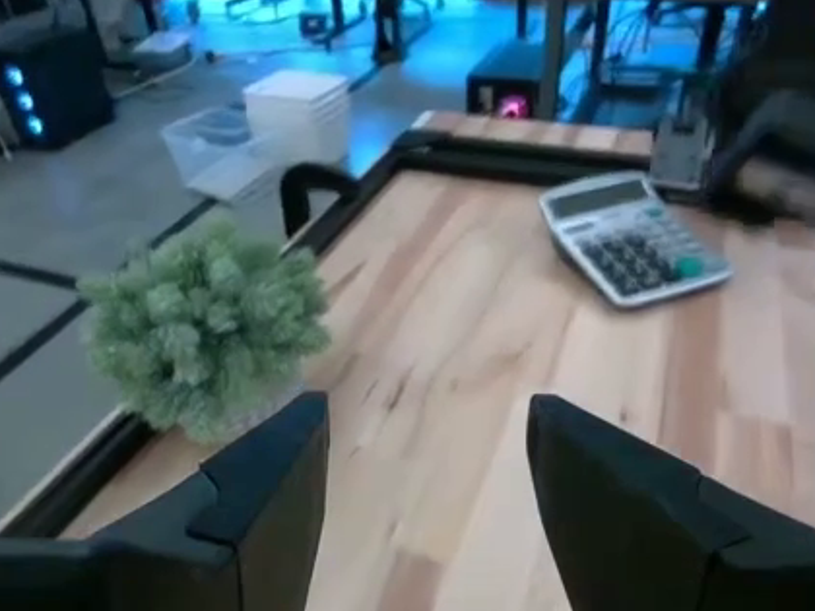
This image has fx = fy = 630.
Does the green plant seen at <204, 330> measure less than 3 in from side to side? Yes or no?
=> No
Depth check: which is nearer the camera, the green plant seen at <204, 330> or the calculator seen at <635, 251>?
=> The green plant
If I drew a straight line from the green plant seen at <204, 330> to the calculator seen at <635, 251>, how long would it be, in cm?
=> 39.0 cm
